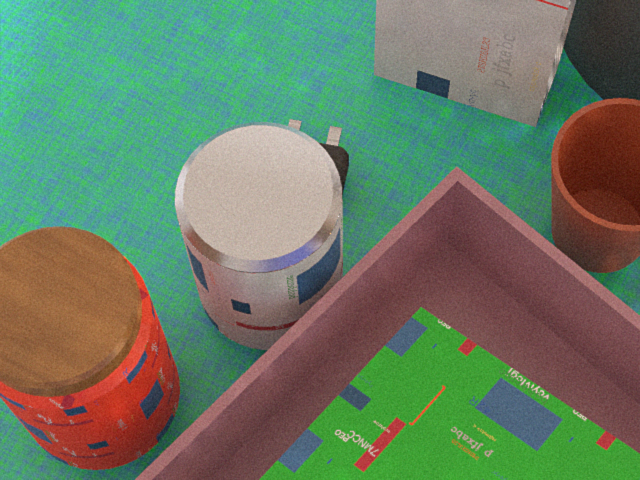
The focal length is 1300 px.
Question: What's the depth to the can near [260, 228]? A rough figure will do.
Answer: 566 mm

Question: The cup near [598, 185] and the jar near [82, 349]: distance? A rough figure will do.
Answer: 298 mm

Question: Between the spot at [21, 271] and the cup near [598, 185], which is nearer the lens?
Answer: the spot at [21, 271]

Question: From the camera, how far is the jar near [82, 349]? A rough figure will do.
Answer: 526 mm

